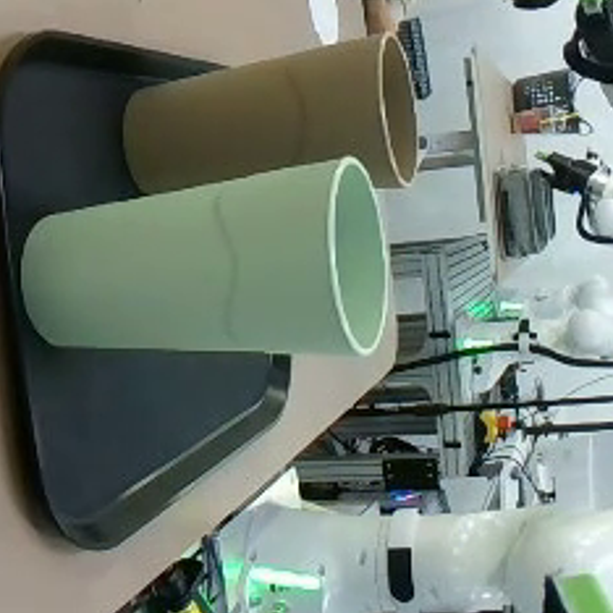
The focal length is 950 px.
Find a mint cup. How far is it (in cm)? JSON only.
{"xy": [265, 263], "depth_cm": 38.5}
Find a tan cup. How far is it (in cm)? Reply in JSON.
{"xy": [336, 100], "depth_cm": 48.4}
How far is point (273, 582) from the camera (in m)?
0.960
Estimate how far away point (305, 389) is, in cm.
81.5
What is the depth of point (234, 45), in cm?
72.1
